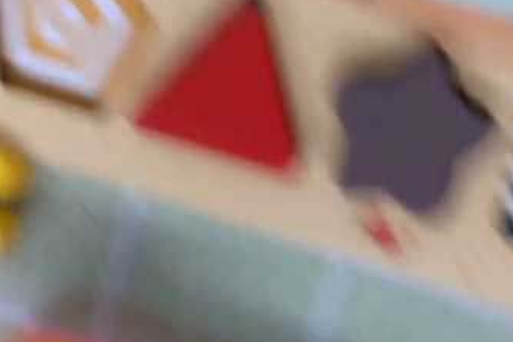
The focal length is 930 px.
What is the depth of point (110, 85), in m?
0.204
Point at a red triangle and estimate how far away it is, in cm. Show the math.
Pixel: (223, 104)
Opposite edges: (213, 148), (259, 4)
Size in the image = sqrt((259 - 213)^2 + (148 - 4)^2) = 151 px
Actual size: about 3.2 cm
Distance = focal length * actual size / size in the image = 930 * 3.2 / 151 = 19.7 cm
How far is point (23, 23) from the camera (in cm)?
20.4
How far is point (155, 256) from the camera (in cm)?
21.6
